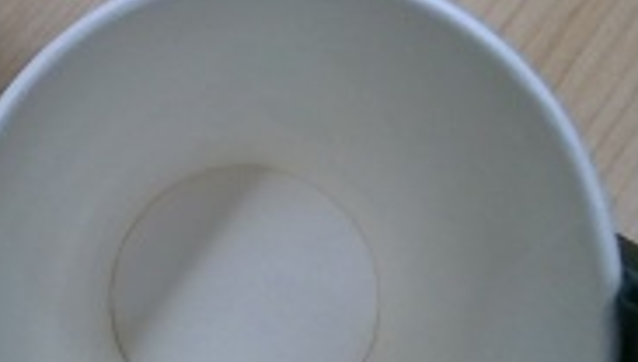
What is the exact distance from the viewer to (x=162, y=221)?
5.45 inches

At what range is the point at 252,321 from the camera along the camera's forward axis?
135mm

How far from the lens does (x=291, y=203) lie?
14.2 centimetres

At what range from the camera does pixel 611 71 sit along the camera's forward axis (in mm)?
184

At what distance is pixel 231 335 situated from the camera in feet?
0.44

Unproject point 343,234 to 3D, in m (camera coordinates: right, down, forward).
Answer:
(0.004, 0.010, 0.140)

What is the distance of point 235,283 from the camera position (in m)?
0.14

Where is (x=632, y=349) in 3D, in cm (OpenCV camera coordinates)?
(3.2, 1.8, 8.5)

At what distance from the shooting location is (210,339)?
13.3 cm

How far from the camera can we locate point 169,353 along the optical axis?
0.427 ft

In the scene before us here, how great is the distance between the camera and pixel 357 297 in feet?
0.45

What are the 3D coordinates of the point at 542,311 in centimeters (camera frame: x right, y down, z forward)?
(2.5, 1.5, 9.4)
